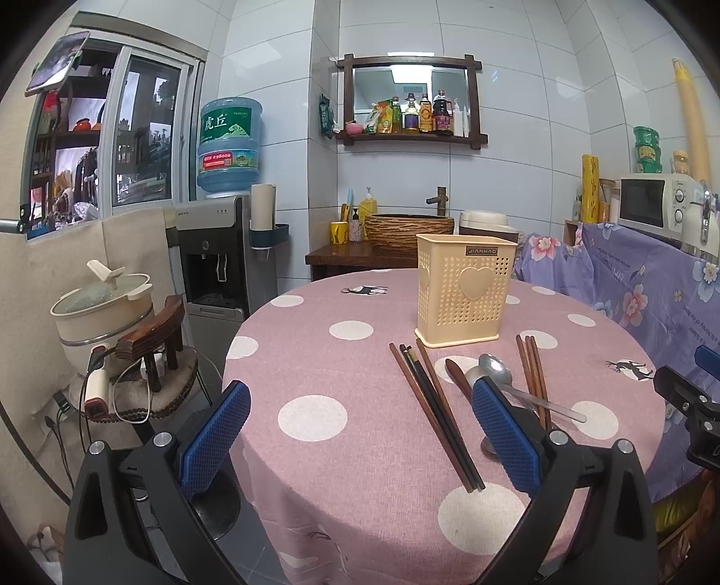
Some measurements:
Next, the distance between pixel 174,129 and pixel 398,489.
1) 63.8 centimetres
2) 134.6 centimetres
2) 134.6 centimetres

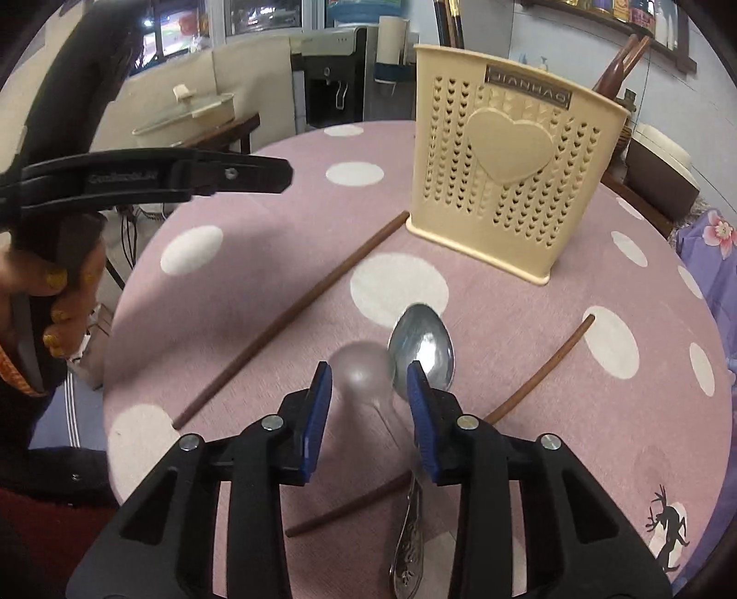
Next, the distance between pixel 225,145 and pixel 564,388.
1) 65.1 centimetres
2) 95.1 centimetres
1) 65.1 centimetres

